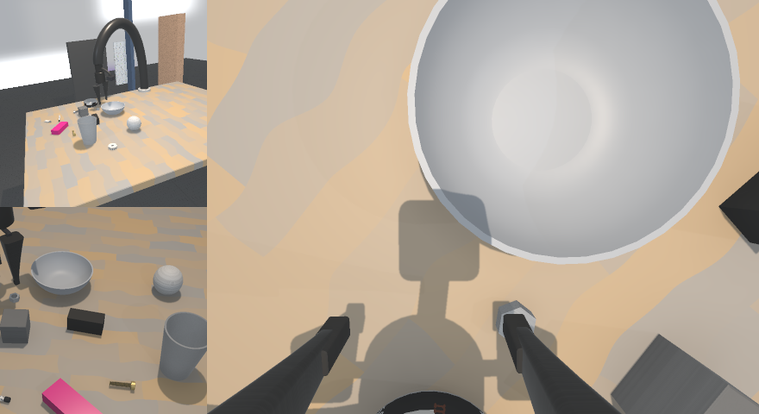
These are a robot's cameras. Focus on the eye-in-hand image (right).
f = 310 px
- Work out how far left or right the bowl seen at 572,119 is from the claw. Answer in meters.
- 0.077 m to the right
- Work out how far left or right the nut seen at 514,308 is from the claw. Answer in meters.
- 0.047 m to the right
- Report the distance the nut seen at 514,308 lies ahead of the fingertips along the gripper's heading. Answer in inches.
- 0.9 in
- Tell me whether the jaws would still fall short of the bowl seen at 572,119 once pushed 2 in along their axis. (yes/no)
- no
